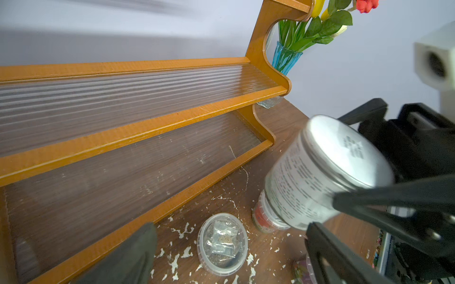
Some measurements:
**Which side would I find the red-labelled tin seen at (264, 217) on relative to my fingers, left or right?**
right

**Which side would I find the white tin seen at (320, 172) on relative to my fingers, left or right?**
right

**How much distance separates the camera from the red-labelled tin seen at (264, 217) in mm? Digits only.**
265

**What is the depth gap between the gripper fingertips and the white tin seen at (320, 172), along the approach direction only in mm? Digits only.**
45

